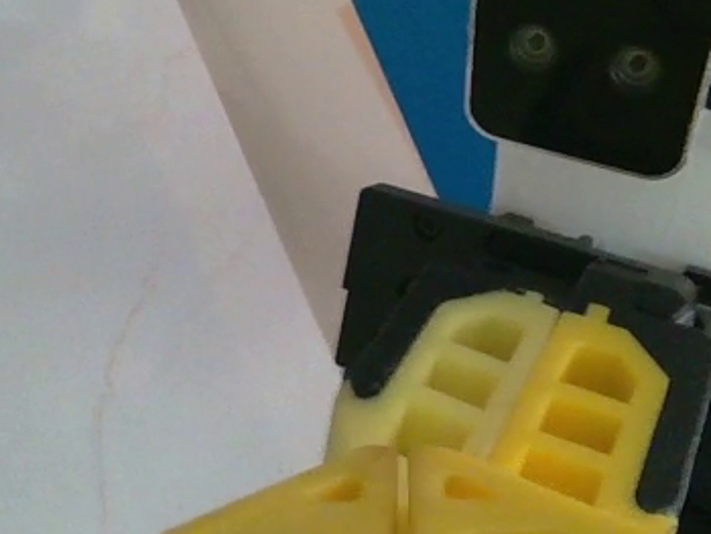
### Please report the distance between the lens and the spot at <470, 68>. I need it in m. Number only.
0.147

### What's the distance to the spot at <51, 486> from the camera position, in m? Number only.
0.383

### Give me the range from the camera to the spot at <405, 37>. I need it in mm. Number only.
697

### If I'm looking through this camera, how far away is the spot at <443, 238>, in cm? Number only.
16.5

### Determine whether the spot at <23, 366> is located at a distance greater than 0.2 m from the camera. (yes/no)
Yes

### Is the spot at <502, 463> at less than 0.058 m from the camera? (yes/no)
No

